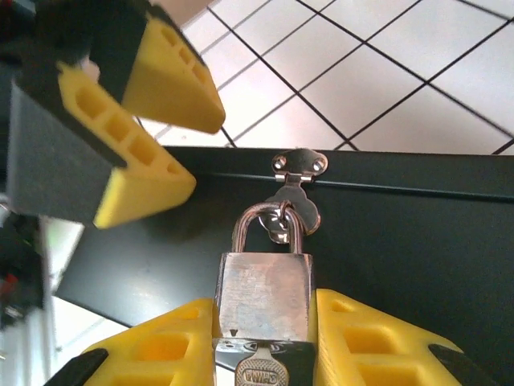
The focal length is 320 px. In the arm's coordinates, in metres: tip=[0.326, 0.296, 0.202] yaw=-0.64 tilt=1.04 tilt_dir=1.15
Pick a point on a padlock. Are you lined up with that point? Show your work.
Padlock: at (263, 296)
Spot straight below the gripper: (263, 313)
Offset right in the image ≈ 0.004 m
Offset up in the image ≈ 0.002 m
Image right, in the arm's axes = (cos(yaw), sin(yaw)) = (cos(-0.64), sin(-0.64)) = (0.802, -0.597)
Image up, in the arm's axes = (-sin(yaw), cos(yaw)) = (0.597, 0.802)
Move = offset right · image right + offset up · image up = 0.004 · (0.802, -0.597) + 0.002 · (0.597, 0.802) = (0.004, -0.001) m
Goal = tip + move = (0.326, 0.296) + (0.004, -0.001) = (0.330, 0.295) m
Length of the move = √(0.004² + (-0.001)²) = 0.004 m
Lined up (within 0.02 m)? 0.004 < 0.02, so yes
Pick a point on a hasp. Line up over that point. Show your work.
Hasp: at (299, 164)
Spot straight below the gripper: (263, 313)
Offset right in the image ≈ 0.012 m
Offset up in the image ≈ 0.055 m
Image right, in the arm's axes = (cos(yaw), sin(yaw)) = (cos(-0.64), sin(-0.64)) = (0.802, -0.597)
Image up, in the arm's axes = (-sin(yaw), cos(yaw)) = (0.597, 0.802)
Move = offset right · image right + offset up · image up = 0.012 · (0.802, -0.597) + 0.055 · (0.597, 0.802) = (0.042, 0.037) m
Goal = tip + move = (0.326, 0.296) + (0.042, 0.037) = (0.368, 0.333) m
Length of the move = √(0.042² + 0.037²) = 0.056 m
Already lined up (within 0.02 m)? 0.056 ≥ 0.02, so no
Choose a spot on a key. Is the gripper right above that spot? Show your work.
Key: at (261, 373)
Spot straight below the gripper: (263, 313)
Offset right in the image ≈ 0.003 m
Offset up in the image ≈ -0.015 m
Image right, in the arm's axes = (cos(yaw), sin(yaw)) = (cos(-0.64), sin(-0.64)) = (0.802, -0.597)
Image up, in the arm's axes = (-sin(yaw), cos(yaw)) = (0.597, 0.802)
Move = offset right · image right + offset up · image up = 0.003 · (0.802, -0.597) + (-0.015) · (0.597, 0.802) = (-0.007, -0.014) m
Goal = tip + move = (0.326, 0.296) + (-0.007, -0.014) = (0.319, 0.282) m
Length of the move = √((-0.007)² + (-0.014)²) = 0.016 m
Lined up (within 0.02 m)? 0.016 < 0.02, so yes
